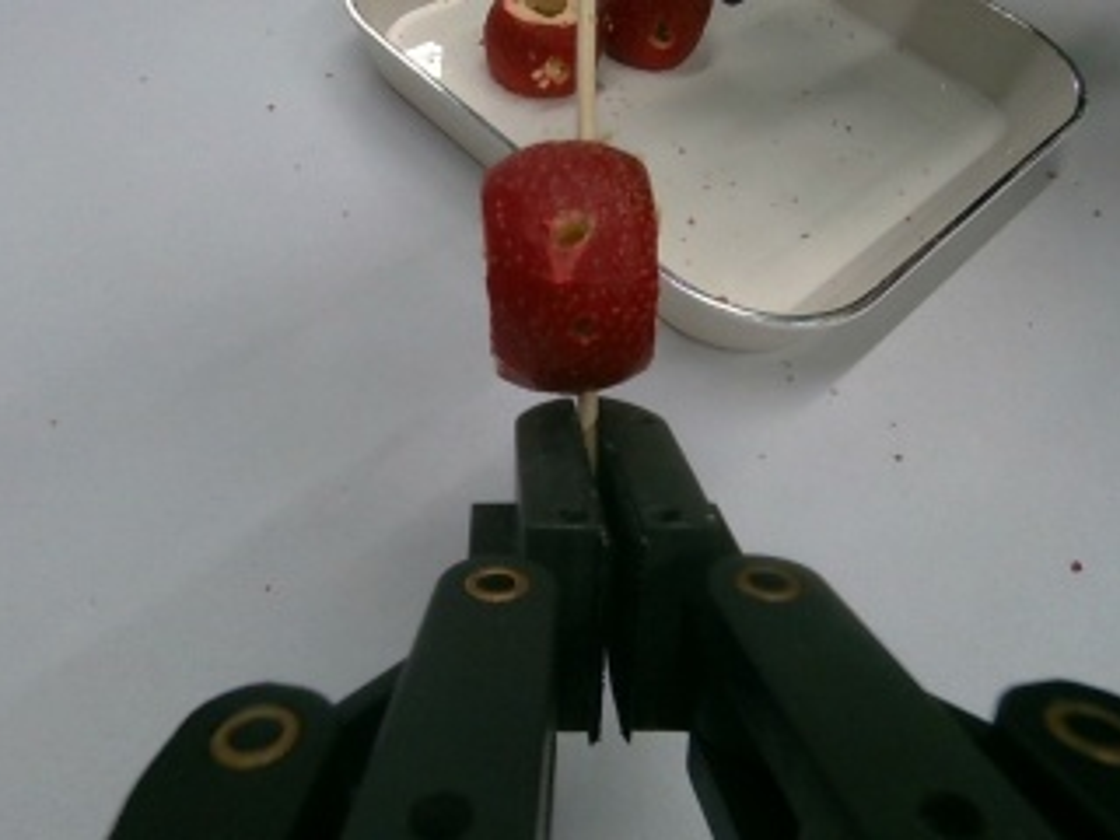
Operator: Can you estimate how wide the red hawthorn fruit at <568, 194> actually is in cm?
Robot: 1.9cm
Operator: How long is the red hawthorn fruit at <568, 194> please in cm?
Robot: 2.8cm
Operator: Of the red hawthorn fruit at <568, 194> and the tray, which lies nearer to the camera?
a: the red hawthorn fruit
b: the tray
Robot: a: the red hawthorn fruit
